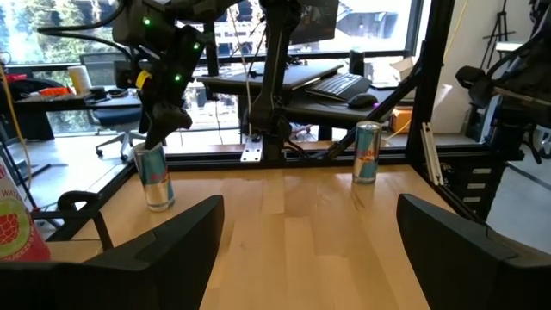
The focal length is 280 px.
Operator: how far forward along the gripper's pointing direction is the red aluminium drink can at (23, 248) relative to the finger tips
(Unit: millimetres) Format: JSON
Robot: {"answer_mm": 77}
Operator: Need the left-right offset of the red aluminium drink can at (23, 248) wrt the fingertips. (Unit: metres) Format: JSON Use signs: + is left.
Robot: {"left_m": 0.204}
